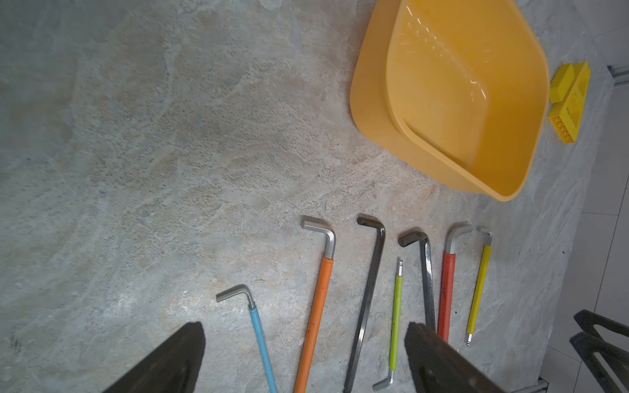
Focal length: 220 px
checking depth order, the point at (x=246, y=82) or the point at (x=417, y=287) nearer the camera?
Checking the point at (x=246, y=82) against the point at (x=417, y=287), the one with less depth is the point at (x=246, y=82).
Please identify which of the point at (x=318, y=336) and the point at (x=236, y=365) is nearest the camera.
In the depth comparison of the point at (x=318, y=336) and the point at (x=236, y=365), the closer one is the point at (x=236, y=365).
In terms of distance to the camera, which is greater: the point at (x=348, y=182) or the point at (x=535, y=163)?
Of the point at (x=348, y=182) and the point at (x=535, y=163), the more distant from the viewpoint is the point at (x=535, y=163).
